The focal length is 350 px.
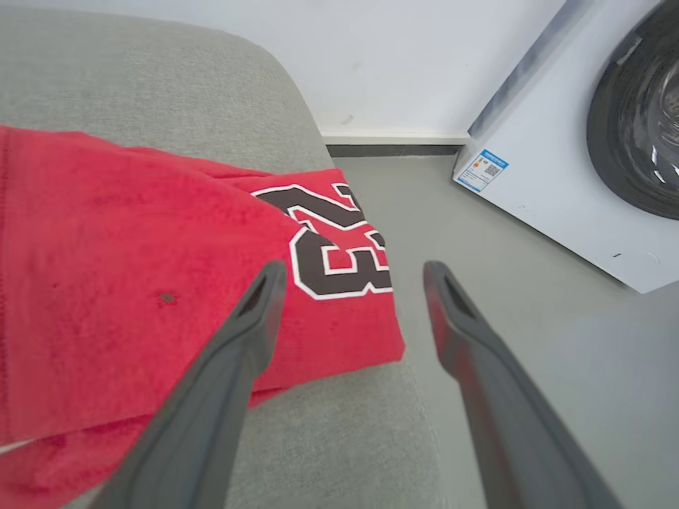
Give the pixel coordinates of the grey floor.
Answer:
(534, 367)

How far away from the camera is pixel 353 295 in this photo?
197mm

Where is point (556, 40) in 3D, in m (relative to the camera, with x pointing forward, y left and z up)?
(0.607, -0.401, 0.396)

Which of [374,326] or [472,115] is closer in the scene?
[374,326]

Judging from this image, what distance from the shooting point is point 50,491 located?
12.7 cm

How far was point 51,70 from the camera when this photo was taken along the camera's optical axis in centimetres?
24.0

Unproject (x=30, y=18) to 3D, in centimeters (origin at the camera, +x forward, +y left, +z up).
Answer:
(27.1, 25.4, 19.4)

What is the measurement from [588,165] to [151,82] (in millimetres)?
819

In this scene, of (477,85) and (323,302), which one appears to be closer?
(323,302)

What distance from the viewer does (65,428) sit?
12.9 centimetres

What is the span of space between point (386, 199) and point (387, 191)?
2.4 cm

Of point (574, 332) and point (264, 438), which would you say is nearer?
point (264, 438)

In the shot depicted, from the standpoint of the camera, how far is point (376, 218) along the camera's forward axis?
2.552 feet

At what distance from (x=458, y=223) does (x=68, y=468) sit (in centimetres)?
84.6

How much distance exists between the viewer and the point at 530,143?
0.73 m

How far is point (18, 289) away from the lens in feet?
0.42

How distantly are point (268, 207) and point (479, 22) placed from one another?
0.65 metres

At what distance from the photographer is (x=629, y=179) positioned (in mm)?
661

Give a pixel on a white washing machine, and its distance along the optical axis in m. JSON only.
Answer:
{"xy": [555, 191], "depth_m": 0.792}
